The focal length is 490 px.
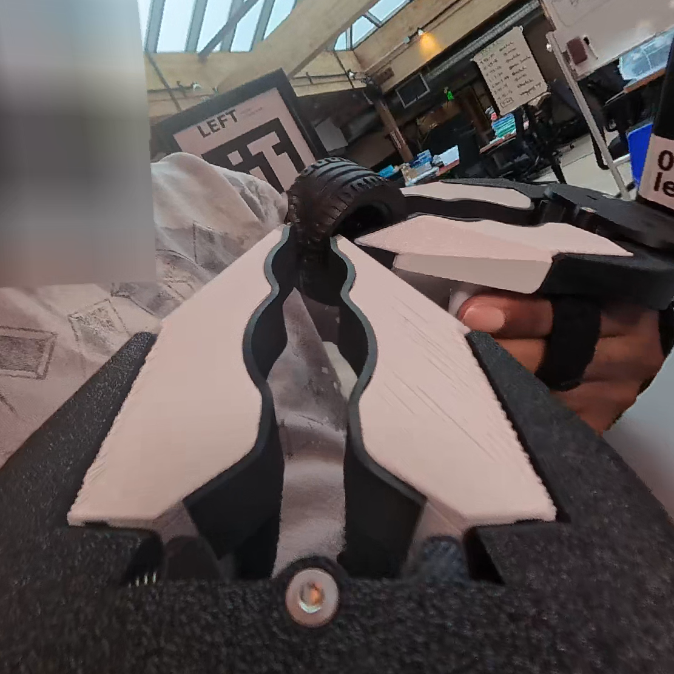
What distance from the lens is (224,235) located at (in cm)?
34.6

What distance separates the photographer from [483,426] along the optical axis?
7.9 centimetres

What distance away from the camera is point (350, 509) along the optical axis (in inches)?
3.24

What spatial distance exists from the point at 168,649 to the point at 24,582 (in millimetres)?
21

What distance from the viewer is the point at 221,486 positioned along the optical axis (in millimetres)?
69

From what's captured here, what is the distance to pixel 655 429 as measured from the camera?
0.896 ft

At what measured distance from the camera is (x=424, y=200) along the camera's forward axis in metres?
0.18

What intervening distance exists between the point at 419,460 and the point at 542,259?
4.29 inches

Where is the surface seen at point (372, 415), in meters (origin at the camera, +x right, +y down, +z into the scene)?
(0.005, 0.012, 0.080)

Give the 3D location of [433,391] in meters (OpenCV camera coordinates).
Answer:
(0.016, 0.008, 0.084)

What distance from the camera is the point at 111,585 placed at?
59mm

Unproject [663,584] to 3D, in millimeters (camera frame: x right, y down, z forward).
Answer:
(38, 28, 62)

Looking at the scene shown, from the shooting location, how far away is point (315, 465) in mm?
297

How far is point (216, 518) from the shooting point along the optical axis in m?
0.07
